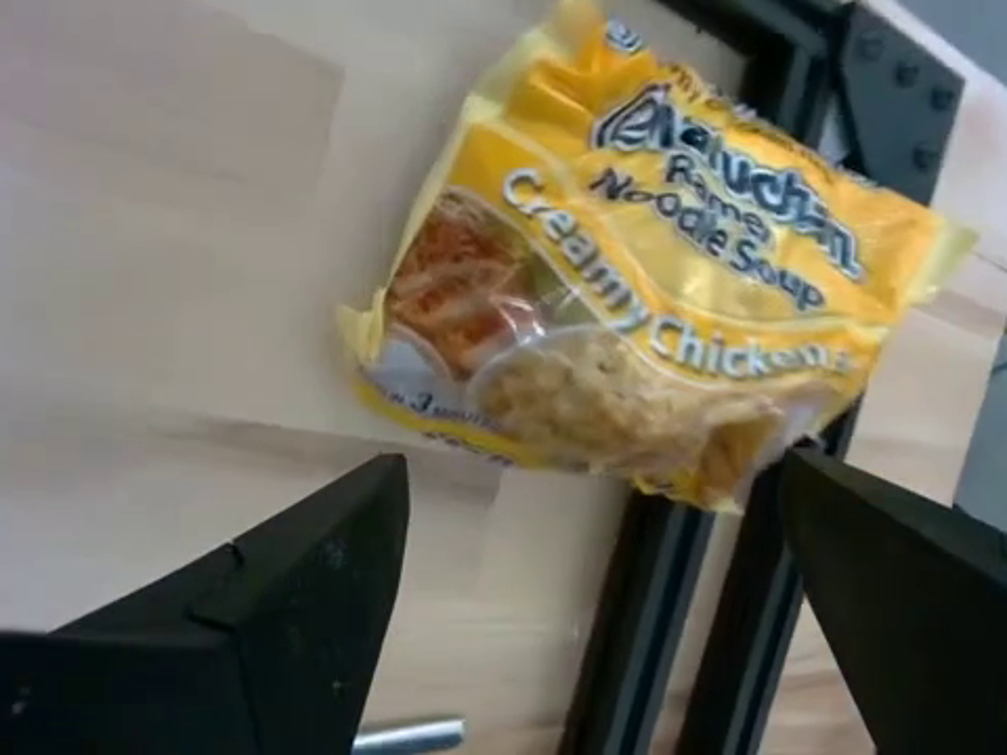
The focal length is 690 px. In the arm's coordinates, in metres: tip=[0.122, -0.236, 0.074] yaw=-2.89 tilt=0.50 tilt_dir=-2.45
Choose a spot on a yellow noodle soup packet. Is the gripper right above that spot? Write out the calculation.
Yellow noodle soup packet: pixel (659, 279)
Going straight down, the gripper lands at: (488, 422)
Gap right in the image: about 0.037 m
Gap up in the image: about 0.033 m
Image right, in the arm's axes = (cos(yaw), sin(yaw)) = (cos(-2.89), sin(-2.89)) = (-0.969, -0.249)
Image up, in the arm's axes = (-sin(yaw), cos(yaw)) = (0.249, -0.969)
Move = gap right * image right + gap up * image up = 0.037 * (-0.969, -0.249) + 0.033 * (0.249, -0.969) = (-0.028, -0.041) m
New position = tip + move = (0.122, -0.236) + (-0.028, -0.041) = (0.094, -0.277) m
Distance to move = sqrt((-0.028)^2 + (-0.041)^2) = 0.050 m
Lined up (within 0.02 m)? 0.050 >= 0.02, so no
